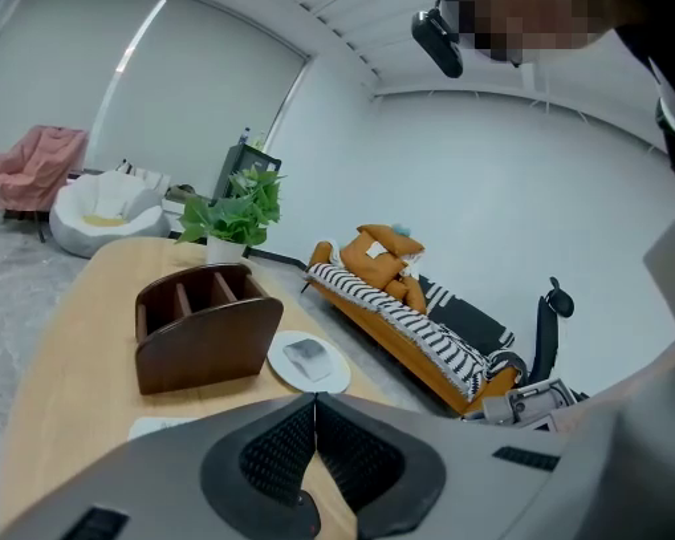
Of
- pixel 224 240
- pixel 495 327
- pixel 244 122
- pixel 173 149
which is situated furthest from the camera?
pixel 244 122

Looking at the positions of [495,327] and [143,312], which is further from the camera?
[495,327]

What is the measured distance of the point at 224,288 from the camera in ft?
0.692

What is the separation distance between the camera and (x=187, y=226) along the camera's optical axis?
1.334ft

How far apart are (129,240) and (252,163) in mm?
1364

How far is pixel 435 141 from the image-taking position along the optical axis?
1.929 m

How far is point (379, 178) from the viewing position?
91.07 inches

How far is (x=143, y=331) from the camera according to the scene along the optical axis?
147 mm

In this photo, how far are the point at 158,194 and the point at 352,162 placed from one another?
2282 millimetres

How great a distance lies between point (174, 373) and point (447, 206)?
2.156 metres

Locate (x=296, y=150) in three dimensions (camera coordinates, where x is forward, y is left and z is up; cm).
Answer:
(218.3, 44.6, 140.9)

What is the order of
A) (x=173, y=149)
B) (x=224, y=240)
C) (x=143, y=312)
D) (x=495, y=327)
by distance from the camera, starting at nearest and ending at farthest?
(x=143, y=312) < (x=224, y=240) < (x=495, y=327) < (x=173, y=149)

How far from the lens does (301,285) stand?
215.5 centimetres

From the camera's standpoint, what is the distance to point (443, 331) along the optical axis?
127.5 cm

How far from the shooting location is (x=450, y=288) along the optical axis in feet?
5.436

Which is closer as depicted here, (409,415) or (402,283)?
(409,415)

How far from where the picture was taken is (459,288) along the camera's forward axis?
5.270ft

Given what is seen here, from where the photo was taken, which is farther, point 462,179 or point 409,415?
point 462,179

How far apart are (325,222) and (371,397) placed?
2.615 metres

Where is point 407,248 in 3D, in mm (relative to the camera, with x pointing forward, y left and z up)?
(1736, -610, 190)

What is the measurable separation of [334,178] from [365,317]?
2.046 metres

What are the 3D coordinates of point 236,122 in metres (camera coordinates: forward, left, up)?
(1.757, 1.004, 1.598)

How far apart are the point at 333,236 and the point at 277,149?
4.084 feet
